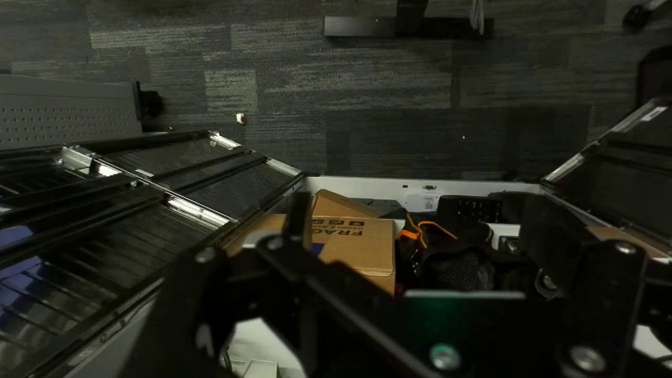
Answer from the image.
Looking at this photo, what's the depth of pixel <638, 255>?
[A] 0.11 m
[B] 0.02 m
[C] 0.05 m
A
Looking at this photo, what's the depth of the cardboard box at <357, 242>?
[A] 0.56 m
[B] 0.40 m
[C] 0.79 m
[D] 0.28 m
C
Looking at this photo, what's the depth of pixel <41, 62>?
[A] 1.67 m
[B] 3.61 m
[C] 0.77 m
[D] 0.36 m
A
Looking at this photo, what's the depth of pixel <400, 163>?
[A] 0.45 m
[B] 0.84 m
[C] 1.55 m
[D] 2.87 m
C
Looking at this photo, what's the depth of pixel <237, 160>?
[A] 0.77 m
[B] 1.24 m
B
